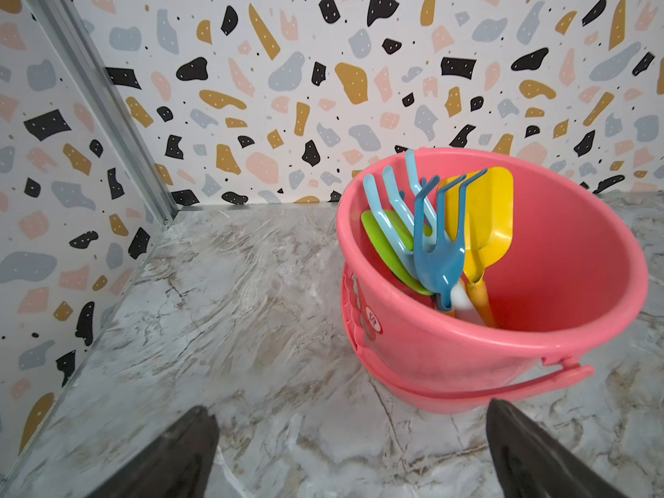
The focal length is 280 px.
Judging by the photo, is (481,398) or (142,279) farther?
(142,279)

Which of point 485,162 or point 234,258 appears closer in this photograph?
point 485,162

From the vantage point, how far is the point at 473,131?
1.532ft

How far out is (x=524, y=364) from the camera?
0.154 meters

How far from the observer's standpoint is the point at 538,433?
69 millimetres

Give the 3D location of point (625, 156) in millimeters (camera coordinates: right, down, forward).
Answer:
(542, -160, 481)

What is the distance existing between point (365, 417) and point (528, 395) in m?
0.177

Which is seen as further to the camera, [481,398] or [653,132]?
[653,132]

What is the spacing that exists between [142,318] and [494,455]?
0.419 metres

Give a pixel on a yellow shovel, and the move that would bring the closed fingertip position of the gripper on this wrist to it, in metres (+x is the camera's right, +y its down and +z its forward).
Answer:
[491,224], offset (0.128, -0.073, 0.135)

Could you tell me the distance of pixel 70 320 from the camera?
0.390 metres

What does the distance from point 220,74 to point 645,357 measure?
0.646 meters

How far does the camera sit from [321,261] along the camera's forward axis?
42.8 cm

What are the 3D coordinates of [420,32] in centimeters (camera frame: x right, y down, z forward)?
(12.4, -28.0, 38.9)

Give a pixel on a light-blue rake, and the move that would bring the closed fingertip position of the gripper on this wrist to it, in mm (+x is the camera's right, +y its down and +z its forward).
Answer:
(386,230), offset (40, -68, 139)

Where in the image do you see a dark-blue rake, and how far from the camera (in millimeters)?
[437, 255], 217 millimeters

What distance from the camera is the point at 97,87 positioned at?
427mm

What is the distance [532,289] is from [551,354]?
16.2cm

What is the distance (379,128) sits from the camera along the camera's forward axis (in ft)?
1.545

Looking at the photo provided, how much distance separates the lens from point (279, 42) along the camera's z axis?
404 mm
